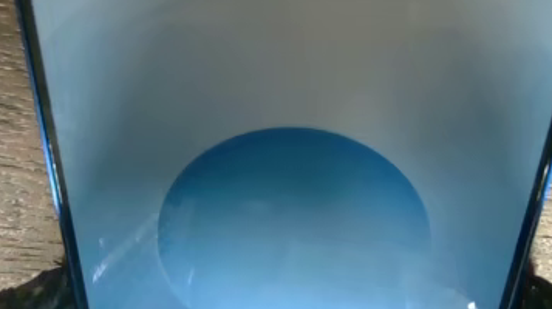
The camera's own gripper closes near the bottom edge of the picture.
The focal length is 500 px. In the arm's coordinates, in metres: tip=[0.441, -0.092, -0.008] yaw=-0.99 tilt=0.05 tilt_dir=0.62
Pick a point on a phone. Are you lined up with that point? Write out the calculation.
Phone: at (303, 152)
Spot straight below the gripper: (302, 298)
Offset right in the image: about 0.001 m
Offset up in the image: about 0.036 m
Image right, in the arm's axes = (cos(yaw), sin(yaw)) = (cos(-0.99), sin(-0.99)) = (0.549, -0.836)
Image up, in the arm's axes = (-sin(yaw), cos(yaw)) = (0.836, 0.549)
Move = offset right * image right + offset up * image up = 0.001 * (0.549, -0.836) + 0.036 * (0.836, 0.549) = (0.031, 0.019) m
New position = tip + move = (0.441, -0.092) + (0.031, 0.019) = (0.472, -0.073) m
Length of the move = sqrt(0.031^2 + 0.019^2) = 0.036 m
Lined up (within 0.02 m)? 0.036 >= 0.02, so no
